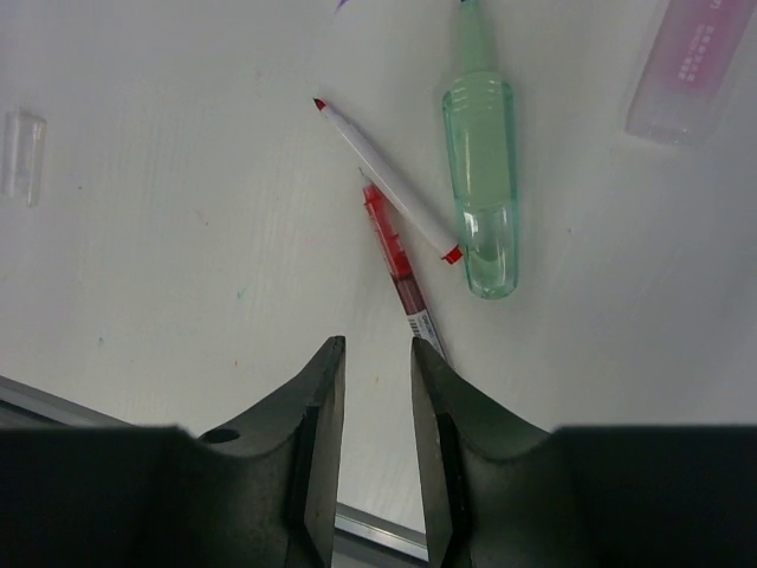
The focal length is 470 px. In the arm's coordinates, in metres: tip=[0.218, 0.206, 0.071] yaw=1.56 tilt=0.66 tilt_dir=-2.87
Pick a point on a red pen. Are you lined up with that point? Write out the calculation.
Red pen: at (400, 271)
Going straight down, the gripper lands at: (407, 303)
Error right in the picture ≈ -0.003 m
Error up in the picture ≈ 0.015 m
Picture right, in the arm's axes = (cos(yaw), sin(yaw)) = (cos(1.56), sin(1.56)) = (0.011, 1.000)
Picture up, in the arm's axes = (-sin(yaw), cos(yaw)) = (-1.000, 0.011)
Move = error right · picture right + error up · picture up = -0.003 · (0.011, 1.000) + 0.015 · (-1.000, 0.011) = (-0.015, -0.003) m
Goal = tip + move = (0.218, 0.206) + (-0.015, -0.003) = (0.203, 0.203) m
Length of the move = √((-0.015)² + (-0.003)²) = 0.015 m
Lined up (within 0.02 m)? 0.015 < 0.02, so yes
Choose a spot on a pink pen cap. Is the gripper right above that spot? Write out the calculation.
Pink pen cap: at (684, 82)
Going straight down, the gripper lands at: (407, 303)
Error right in the picture ≈ 0.100 m
Error up in the picture ≈ 0.086 m
Picture right, in the arm's axes = (cos(yaw), sin(yaw)) = (cos(1.56), sin(1.56)) = (0.011, 1.000)
Picture up, in the arm's axes = (-sin(yaw), cos(yaw)) = (-1.000, 0.011)
Move = error right · picture right + error up · picture up = 0.100 · (0.011, 1.000) + 0.086 · (-1.000, 0.011) = (-0.085, 0.101) m
Goal = tip + move = (0.218, 0.206) + (-0.085, 0.101) = (0.133, 0.307) m
Length of the move = √((-0.085)² + 0.101²) = 0.132 m
Lined up (within 0.02 m)? 0.132 ≥ 0.02, so no
